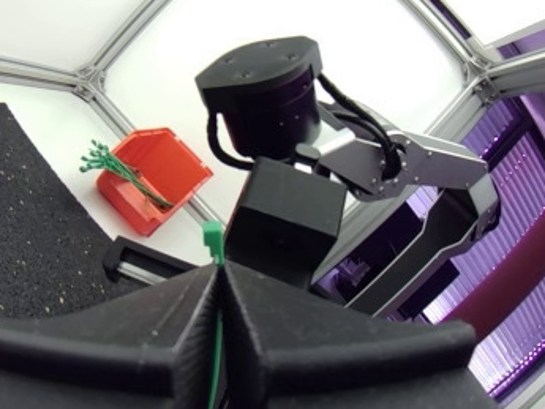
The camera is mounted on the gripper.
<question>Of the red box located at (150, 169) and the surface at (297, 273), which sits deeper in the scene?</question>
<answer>the red box located at (150, 169)</answer>
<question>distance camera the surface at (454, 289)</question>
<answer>261.8 cm</answer>
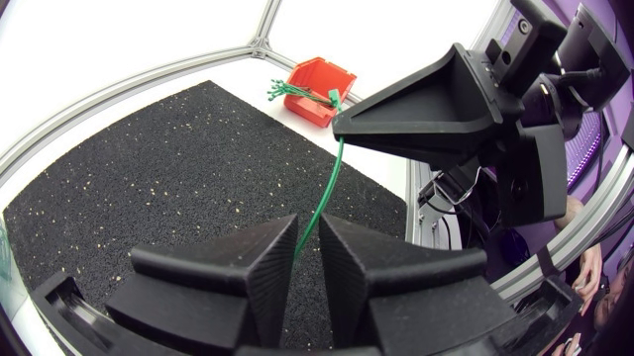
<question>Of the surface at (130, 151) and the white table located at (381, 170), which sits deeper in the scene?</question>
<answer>the white table located at (381, 170)</answer>
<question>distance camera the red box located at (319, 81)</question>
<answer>69.4 cm</answer>
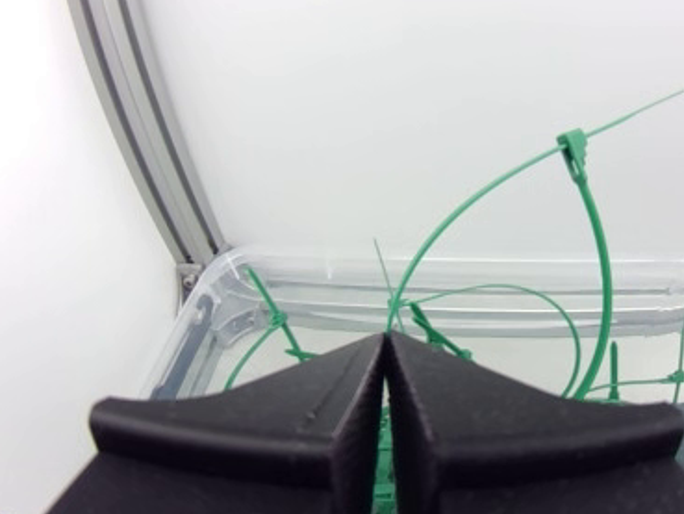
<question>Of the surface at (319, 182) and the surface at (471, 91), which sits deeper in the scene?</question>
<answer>the surface at (319, 182)</answer>
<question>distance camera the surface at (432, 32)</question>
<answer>24.3 cm</answer>
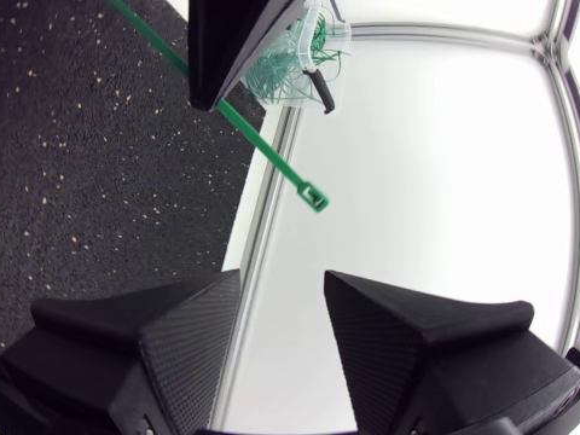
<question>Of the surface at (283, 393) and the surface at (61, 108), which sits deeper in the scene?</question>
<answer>the surface at (283, 393)</answer>
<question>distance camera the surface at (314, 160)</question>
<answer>64.7 cm</answer>
